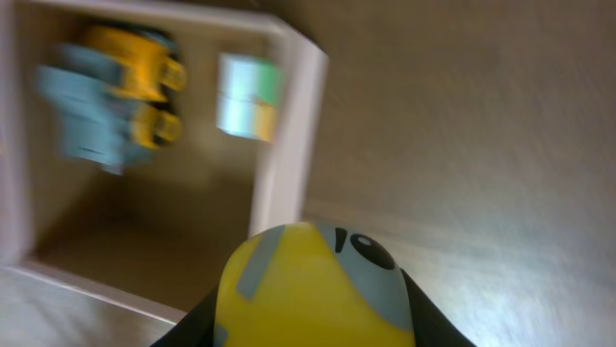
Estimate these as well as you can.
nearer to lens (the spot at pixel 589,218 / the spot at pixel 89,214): the spot at pixel 589,218
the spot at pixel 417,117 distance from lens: 23 centimetres
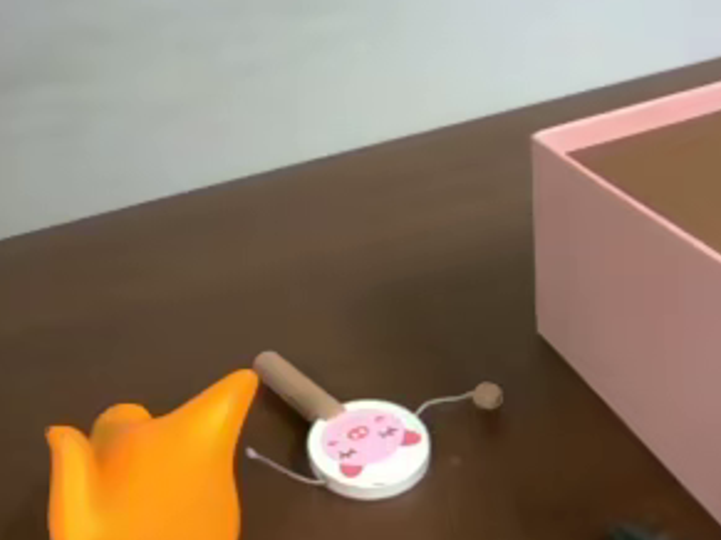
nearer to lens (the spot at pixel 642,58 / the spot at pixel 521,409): the spot at pixel 521,409
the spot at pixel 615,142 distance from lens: 36 centimetres
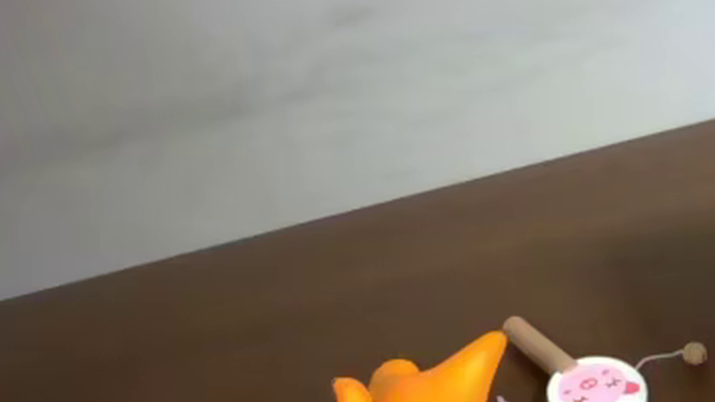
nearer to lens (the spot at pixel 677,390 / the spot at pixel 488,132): the spot at pixel 677,390
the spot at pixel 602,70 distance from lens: 58 centimetres
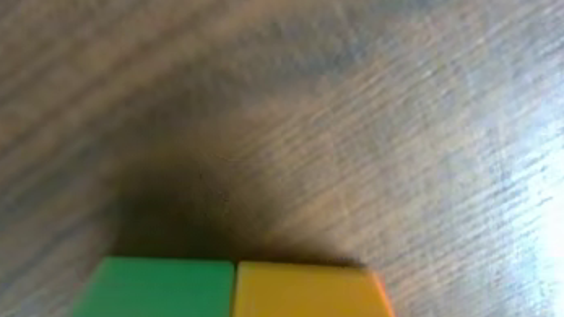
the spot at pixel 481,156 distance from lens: 9 centimetres
